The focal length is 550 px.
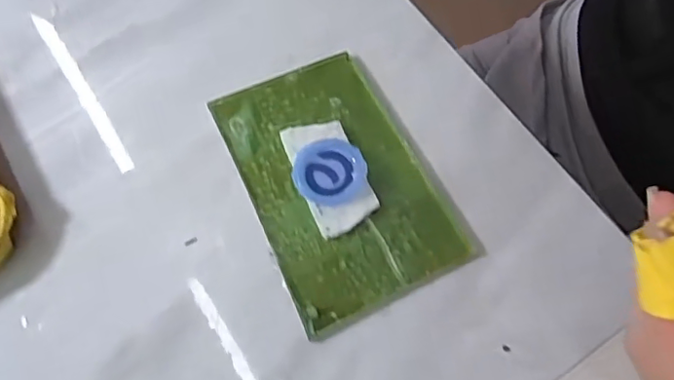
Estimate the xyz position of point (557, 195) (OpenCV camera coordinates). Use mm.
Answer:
(87, 2, 217)

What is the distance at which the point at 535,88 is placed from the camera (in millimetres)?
421

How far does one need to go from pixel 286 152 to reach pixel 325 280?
53 millimetres

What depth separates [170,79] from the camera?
24.1 cm

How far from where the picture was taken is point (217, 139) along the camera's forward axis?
0.745 ft

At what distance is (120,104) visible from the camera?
237 millimetres

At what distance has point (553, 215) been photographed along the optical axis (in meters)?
0.215

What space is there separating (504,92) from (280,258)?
28.6 centimetres

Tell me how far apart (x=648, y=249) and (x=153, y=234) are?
6.74 inches

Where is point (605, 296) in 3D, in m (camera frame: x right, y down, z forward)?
(0.098, 0.039, 0.202)

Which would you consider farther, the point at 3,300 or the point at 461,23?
the point at 461,23

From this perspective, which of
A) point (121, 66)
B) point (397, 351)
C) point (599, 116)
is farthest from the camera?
point (599, 116)

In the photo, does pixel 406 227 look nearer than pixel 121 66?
Yes

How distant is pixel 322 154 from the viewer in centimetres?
21.9

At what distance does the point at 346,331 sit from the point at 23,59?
0.606ft

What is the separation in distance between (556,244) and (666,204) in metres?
0.069

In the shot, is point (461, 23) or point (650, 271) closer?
point (650, 271)

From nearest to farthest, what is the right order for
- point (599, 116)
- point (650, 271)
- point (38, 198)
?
point (650, 271) < point (38, 198) < point (599, 116)

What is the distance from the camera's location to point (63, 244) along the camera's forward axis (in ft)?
0.708

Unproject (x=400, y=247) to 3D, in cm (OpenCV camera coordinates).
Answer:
(2.4, 2.2, 20.7)

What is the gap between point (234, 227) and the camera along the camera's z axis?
0.710 feet

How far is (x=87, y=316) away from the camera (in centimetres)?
20.6

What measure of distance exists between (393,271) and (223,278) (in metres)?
0.064
